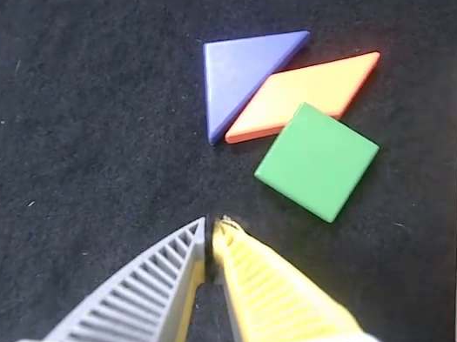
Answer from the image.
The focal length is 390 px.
Question: How wide does the green square measure, in cm? No need to be exact.
Answer: Approximately 3 centimeters

Question: How far back from the lens is the green square, in cm? No need to be exact.
Answer: Approximately 15 centimeters

